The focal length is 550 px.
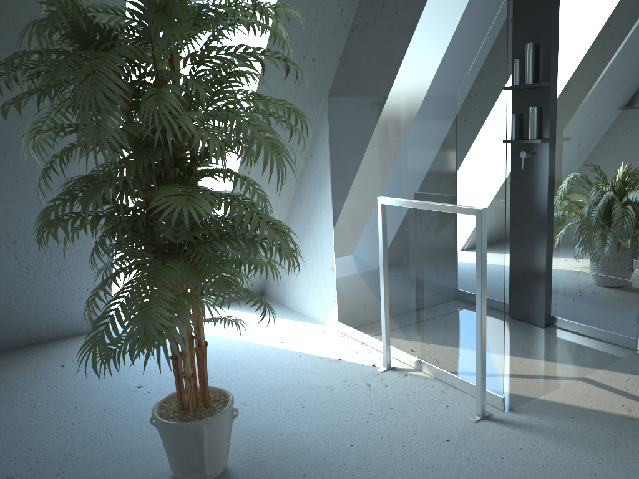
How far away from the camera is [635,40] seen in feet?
8.54

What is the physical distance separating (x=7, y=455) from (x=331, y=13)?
2.39 m

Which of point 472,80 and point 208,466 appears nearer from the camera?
point 208,466

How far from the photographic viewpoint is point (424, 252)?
2.57 metres

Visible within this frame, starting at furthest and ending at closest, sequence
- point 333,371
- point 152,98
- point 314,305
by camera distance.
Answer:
point 314,305 → point 333,371 → point 152,98

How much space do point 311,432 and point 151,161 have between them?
4.10ft

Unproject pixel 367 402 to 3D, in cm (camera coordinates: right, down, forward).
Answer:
(21, 72, 243)

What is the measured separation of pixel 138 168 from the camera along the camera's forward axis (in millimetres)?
1593

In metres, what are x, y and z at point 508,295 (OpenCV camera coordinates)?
(1.18, 0.35, 3.46)

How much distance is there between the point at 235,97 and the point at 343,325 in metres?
1.80

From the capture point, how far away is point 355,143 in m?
2.90

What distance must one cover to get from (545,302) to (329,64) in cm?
180

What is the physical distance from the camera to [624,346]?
287cm

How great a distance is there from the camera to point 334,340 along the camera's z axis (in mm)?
3177

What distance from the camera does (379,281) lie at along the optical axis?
2.90m

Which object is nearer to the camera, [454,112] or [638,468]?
[638,468]

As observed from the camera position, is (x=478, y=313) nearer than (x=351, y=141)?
Yes

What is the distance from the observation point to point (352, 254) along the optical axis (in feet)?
10.1

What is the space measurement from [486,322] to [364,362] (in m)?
0.77

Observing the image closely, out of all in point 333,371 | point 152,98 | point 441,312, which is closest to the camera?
point 152,98

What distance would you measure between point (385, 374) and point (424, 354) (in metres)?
0.21

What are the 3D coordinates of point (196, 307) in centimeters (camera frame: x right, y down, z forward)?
(-34, 19, 154)

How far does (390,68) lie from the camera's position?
2.58m
